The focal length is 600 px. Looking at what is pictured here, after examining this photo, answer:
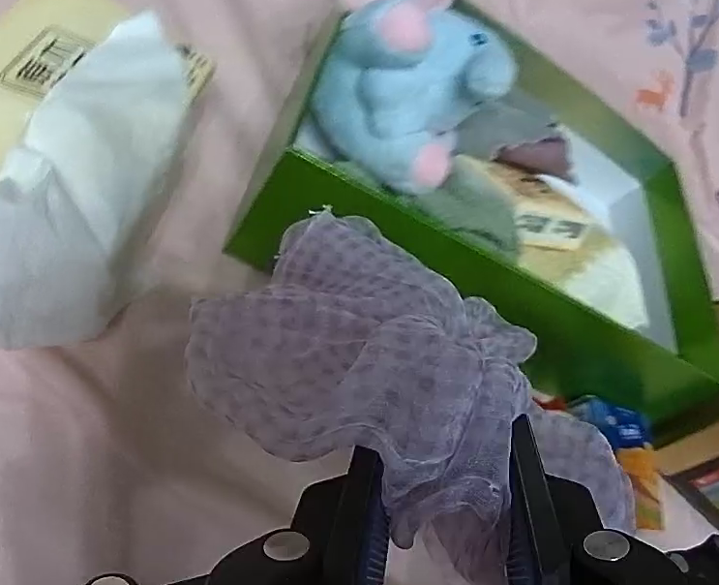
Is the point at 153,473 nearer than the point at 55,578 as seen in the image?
No

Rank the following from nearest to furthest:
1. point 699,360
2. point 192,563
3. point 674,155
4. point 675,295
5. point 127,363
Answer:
1. point 192,563
2. point 127,363
3. point 699,360
4. point 675,295
5. point 674,155

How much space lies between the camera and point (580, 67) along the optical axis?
21.64 inches

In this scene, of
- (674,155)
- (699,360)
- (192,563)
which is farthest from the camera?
(674,155)

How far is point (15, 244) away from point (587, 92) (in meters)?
0.35

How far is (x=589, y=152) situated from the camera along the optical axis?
402 mm

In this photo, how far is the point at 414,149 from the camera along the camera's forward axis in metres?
0.26

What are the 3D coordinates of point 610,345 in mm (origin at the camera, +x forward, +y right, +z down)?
(258, 115, 25)

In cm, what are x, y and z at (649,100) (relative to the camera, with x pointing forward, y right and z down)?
(58.4, 31.9, -21.6)

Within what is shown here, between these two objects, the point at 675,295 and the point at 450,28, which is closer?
the point at 450,28

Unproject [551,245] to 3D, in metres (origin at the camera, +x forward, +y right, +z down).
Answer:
(0.299, 0.100, -0.024)

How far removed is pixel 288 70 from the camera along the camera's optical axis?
32.0 centimetres

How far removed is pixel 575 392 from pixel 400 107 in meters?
0.17

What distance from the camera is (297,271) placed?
0.14 metres

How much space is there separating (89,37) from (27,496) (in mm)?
157

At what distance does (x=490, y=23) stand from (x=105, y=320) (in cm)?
28.3

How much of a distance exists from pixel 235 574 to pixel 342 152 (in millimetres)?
250

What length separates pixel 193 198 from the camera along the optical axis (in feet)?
0.83

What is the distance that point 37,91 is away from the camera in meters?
0.16

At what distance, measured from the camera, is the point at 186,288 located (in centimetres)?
23.1

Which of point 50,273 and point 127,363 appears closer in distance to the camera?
point 50,273

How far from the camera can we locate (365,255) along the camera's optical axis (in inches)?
5.57
